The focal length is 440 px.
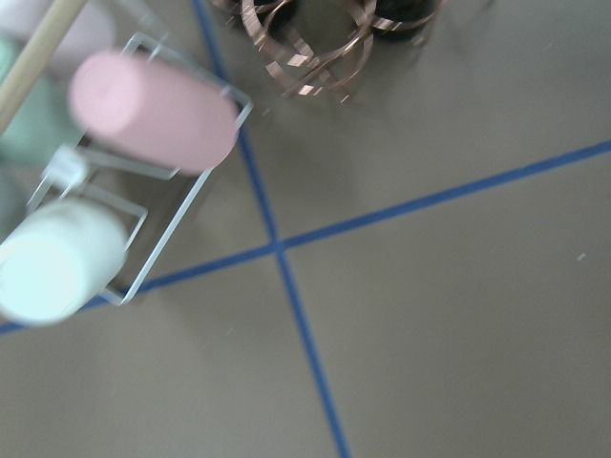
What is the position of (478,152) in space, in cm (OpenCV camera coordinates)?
(15.6, -7.2, 40.0)

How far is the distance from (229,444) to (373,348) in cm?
15.9

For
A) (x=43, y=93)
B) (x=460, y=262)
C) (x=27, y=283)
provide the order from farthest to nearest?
(x=460, y=262) → (x=43, y=93) → (x=27, y=283)

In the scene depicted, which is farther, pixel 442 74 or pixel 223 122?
pixel 442 74

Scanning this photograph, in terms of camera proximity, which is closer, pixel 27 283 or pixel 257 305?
pixel 27 283

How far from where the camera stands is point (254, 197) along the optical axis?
413 millimetres

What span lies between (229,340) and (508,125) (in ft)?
1.049

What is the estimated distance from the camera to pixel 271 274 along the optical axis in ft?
1.344

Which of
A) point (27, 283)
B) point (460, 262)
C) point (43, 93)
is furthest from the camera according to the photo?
point (460, 262)

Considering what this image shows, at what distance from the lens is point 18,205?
33.5 centimetres

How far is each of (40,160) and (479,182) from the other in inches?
14.12

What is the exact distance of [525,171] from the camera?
39.7cm

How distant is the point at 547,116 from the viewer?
397 millimetres

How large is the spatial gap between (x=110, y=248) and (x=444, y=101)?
30.7 cm

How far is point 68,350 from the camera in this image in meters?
0.421

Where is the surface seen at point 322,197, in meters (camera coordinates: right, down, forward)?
(0.015, -0.031, 0.409)

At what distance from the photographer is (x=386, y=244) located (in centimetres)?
40.3

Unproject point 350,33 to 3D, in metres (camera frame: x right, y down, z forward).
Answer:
(0.041, -0.182, 0.408)

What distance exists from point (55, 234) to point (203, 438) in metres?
0.246

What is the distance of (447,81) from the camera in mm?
404

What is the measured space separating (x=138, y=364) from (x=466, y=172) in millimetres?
350

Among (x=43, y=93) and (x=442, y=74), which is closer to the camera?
(x=43, y=93)

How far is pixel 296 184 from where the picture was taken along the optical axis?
41.1cm
